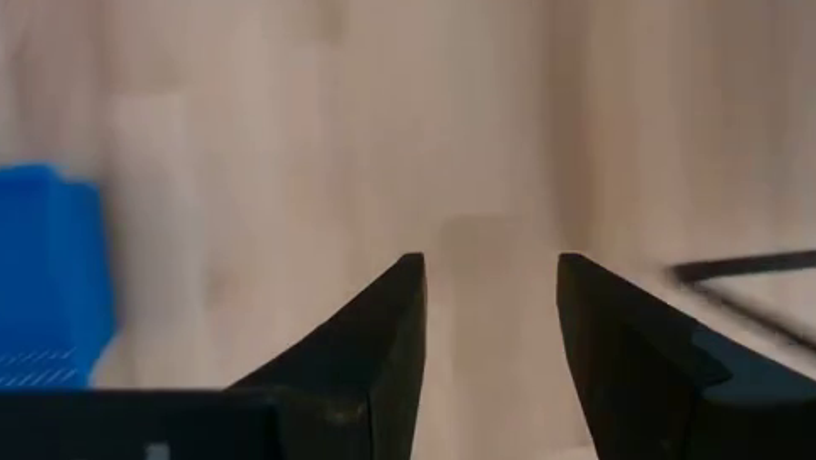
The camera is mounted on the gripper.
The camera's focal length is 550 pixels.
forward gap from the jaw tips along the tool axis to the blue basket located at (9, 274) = 17 cm
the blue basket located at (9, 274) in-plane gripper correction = left: 26 cm, down: 10 cm
